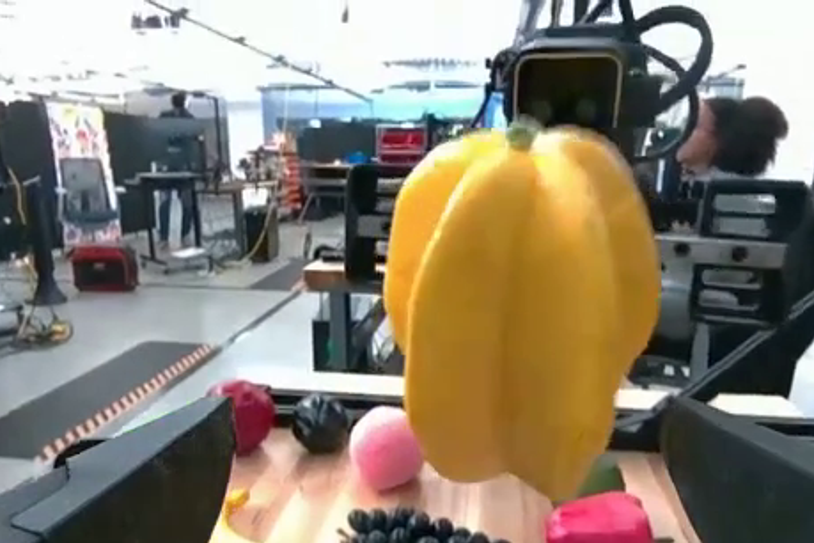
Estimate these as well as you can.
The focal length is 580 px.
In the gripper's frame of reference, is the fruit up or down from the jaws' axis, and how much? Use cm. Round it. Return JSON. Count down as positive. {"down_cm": -2}
